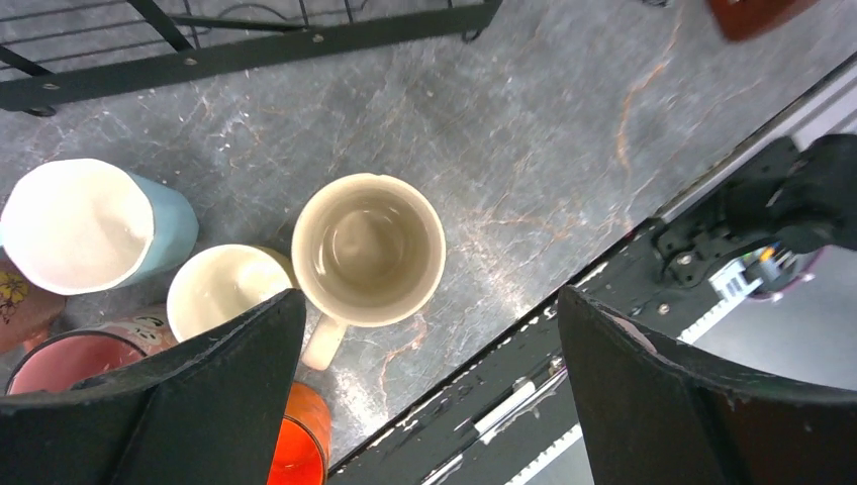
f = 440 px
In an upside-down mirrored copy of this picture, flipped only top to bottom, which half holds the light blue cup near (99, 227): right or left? Left
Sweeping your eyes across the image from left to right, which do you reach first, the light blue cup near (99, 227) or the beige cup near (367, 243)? The light blue cup
